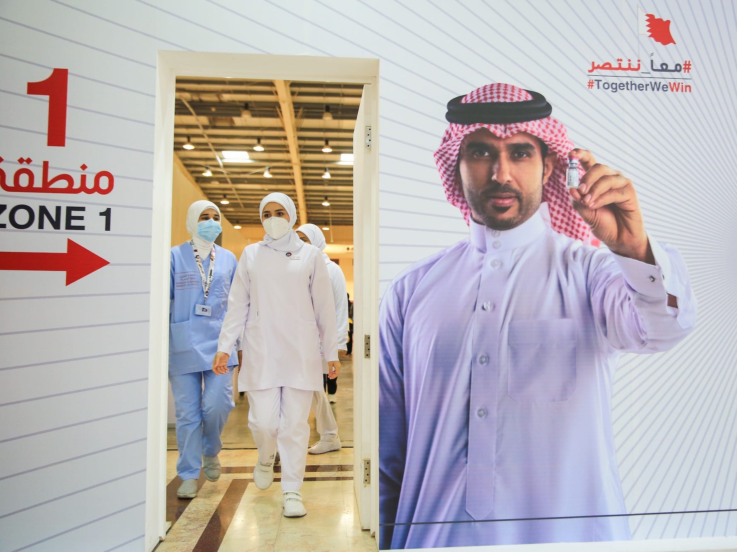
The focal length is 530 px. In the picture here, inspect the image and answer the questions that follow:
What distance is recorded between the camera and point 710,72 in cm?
264

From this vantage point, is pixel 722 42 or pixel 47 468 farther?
pixel 722 42

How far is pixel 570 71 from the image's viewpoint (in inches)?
99.0

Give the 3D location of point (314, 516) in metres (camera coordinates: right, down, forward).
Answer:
(-0.28, 1.24, 2.74)

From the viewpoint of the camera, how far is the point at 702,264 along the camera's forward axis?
2.61 meters

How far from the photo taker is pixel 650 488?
2.49 metres

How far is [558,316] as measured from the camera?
2.42 meters

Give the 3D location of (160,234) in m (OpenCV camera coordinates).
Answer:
(-0.95, -0.19, 2.41)

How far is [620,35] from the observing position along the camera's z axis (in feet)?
8.39

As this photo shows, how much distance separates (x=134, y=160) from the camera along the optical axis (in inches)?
90.3

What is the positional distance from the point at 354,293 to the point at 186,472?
143 cm

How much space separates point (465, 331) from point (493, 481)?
0.67m

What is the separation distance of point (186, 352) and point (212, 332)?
193 millimetres

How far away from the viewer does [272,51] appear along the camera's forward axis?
2.32 metres

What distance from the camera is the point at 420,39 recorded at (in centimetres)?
241

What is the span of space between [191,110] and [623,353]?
7.69 meters

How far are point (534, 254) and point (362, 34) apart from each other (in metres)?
1.26

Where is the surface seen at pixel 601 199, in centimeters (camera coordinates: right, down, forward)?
(110, -36, 251)

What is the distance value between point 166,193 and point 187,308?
3.06ft
